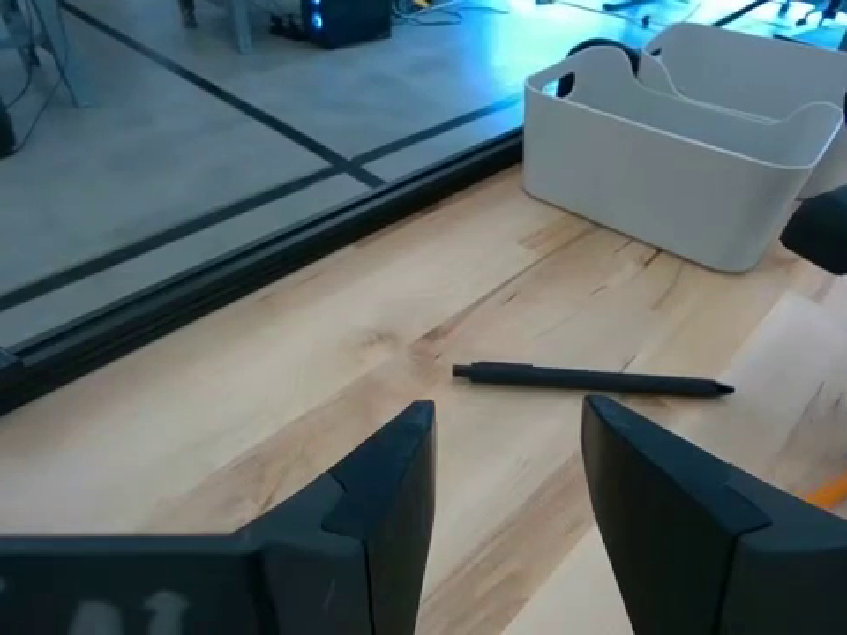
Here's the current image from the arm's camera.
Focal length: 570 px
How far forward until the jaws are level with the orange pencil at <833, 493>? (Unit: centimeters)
Still 11.8 cm.

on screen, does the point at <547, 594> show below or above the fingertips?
In the picture, the point at <547, 594> is below the fingertips.

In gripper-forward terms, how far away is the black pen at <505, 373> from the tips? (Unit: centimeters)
The black pen at <505, 373> is 17.0 cm ahead.

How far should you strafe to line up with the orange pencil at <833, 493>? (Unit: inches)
6.3 in right, approximately.

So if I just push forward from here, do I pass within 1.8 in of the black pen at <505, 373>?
no

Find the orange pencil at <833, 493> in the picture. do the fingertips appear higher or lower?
In the picture, the fingertips appear higher than the orange pencil at <833, 493>.

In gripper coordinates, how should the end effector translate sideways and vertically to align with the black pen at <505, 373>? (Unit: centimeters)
Move 1.6 cm right and 6.9 cm down.

